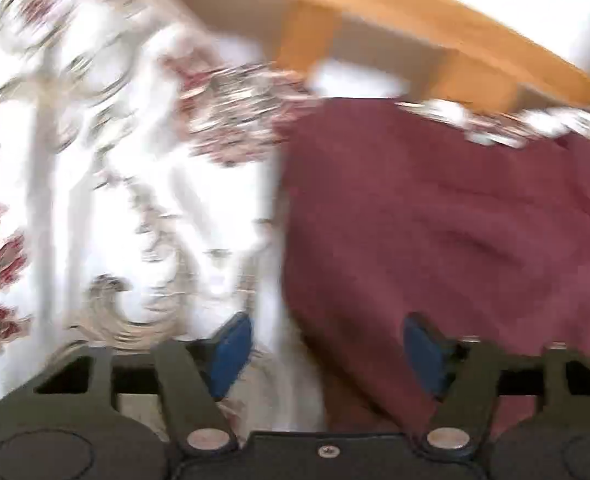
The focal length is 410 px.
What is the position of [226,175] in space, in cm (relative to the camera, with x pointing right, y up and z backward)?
(-5.1, 4.7, -29.9)

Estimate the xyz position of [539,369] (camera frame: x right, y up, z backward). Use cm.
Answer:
(5.6, -3.1, -8.0)

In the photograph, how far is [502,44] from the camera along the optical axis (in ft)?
1.283

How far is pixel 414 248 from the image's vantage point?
268 mm

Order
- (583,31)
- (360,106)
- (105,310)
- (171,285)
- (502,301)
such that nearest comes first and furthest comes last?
(105,310), (171,285), (502,301), (360,106), (583,31)

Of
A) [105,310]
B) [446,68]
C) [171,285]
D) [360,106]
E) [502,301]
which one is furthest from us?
[446,68]

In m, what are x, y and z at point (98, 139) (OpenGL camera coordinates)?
(-0.140, 0.068, -0.259)

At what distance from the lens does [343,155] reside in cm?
30.7

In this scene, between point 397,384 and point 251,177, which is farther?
point 251,177

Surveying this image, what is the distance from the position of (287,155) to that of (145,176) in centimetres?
10.5

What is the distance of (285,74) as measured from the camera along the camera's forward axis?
14.23 inches

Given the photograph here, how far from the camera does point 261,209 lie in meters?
0.285

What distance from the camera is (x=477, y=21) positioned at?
36.9cm

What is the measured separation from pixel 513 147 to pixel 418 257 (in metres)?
0.219

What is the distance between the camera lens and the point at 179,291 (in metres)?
0.232

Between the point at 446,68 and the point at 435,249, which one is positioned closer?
the point at 435,249

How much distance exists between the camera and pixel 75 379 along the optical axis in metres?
0.085

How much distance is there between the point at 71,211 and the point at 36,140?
54mm

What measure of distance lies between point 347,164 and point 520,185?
0.183 metres

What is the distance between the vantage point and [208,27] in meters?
0.359

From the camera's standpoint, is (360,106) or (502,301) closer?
(502,301)

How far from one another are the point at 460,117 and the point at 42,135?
40.1cm

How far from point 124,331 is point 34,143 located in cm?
13.3
